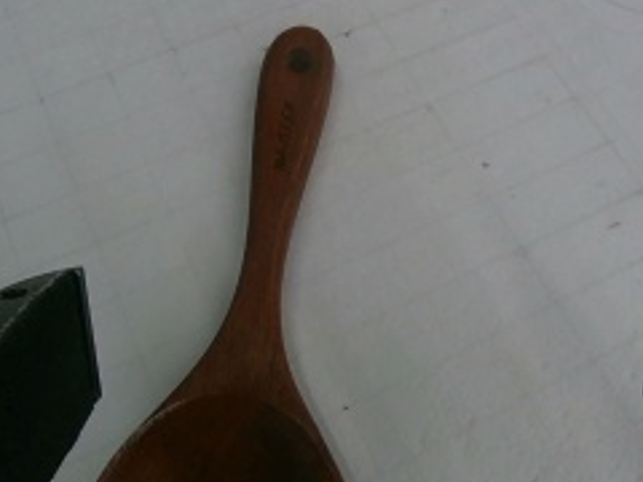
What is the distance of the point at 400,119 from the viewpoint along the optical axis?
19.6 cm

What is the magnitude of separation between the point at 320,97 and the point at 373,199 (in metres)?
0.037

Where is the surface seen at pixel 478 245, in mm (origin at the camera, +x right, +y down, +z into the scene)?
(48, 1, 179)

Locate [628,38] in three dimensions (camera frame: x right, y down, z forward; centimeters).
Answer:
(10.9, -7.2, 21.2)

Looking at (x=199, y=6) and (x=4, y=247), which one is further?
(x=199, y=6)

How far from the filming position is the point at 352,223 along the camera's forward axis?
0.181 meters

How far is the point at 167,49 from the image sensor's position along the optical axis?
20.4 cm

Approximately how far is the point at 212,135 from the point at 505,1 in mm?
118

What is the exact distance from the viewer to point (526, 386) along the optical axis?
163 mm

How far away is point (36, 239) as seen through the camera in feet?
0.576

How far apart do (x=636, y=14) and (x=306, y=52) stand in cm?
12.3

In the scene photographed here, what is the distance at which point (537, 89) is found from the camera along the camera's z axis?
202 millimetres

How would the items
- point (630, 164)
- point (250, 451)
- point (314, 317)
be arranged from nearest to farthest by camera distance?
point (250, 451), point (314, 317), point (630, 164)

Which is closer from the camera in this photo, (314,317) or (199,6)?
(314,317)

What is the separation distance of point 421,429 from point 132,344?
0.085m

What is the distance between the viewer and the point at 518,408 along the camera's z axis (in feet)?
0.528

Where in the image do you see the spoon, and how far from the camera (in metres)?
(277, 253), 0.166 metres

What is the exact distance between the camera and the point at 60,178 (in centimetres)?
18.4
